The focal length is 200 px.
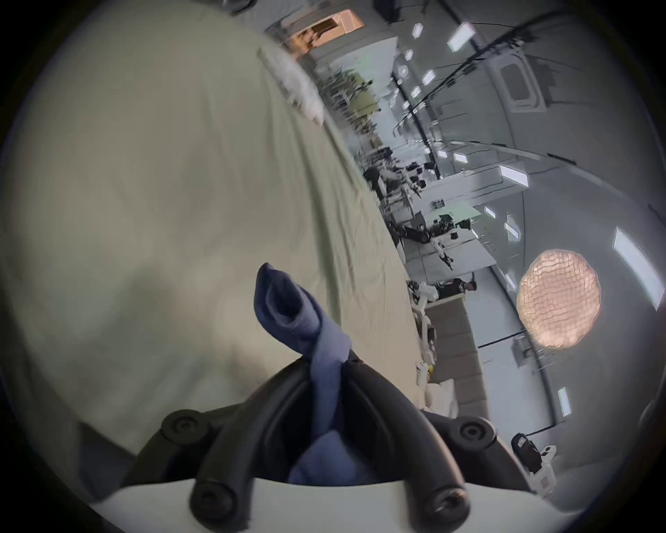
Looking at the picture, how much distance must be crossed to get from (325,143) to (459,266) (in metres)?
3.168

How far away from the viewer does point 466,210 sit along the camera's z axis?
3583 mm

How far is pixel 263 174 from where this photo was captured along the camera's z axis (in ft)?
0.788

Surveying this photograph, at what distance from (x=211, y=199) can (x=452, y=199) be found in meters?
6.830

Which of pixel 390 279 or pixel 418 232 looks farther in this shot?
pixel 418 232

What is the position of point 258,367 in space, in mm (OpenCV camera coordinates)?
(-69, 93, 158)

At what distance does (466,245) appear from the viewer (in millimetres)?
3207

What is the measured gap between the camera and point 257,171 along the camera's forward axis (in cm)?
23.1

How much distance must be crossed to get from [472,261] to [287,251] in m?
3.473

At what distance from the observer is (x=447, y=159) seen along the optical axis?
6.174 meters

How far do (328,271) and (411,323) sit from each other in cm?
80.7

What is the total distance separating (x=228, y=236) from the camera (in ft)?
0.563

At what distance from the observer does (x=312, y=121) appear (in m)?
0.505

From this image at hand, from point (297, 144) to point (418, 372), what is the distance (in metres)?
0.941

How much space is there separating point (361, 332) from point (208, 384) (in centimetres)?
31.1

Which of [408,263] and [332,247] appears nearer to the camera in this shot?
[332,247]

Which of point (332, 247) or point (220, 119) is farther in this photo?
point (332, 247)

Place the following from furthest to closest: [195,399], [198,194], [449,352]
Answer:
[449,352] > [198,194] > [195,399]

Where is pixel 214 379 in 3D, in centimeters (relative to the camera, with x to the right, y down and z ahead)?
(-9.3, 8.8, 11.8)

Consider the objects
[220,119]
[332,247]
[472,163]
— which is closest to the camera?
[220,119]

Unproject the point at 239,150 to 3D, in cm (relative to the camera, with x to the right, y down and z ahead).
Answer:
(-12.0, -15.0, 20.5)

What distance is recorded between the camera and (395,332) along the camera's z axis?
0.618 meters

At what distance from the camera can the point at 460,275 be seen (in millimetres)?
2698
